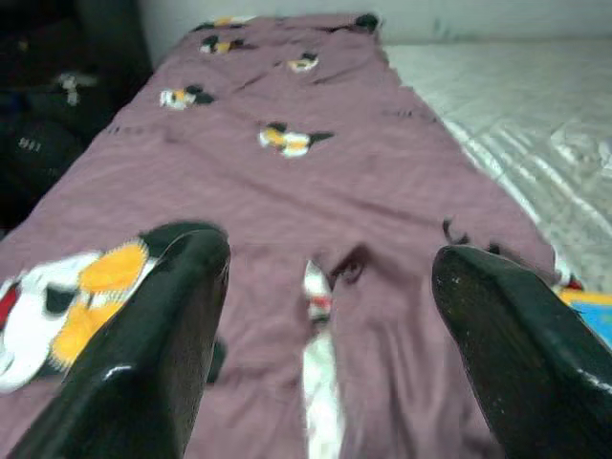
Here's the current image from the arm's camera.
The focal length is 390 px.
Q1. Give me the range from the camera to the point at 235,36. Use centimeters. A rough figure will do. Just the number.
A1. 116

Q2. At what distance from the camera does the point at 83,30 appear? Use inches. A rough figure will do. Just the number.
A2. 37

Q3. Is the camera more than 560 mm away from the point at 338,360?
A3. no

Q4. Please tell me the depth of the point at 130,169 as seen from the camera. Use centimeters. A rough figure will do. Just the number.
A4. 58

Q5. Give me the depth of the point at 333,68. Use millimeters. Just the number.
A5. 953

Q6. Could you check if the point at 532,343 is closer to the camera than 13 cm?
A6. yes

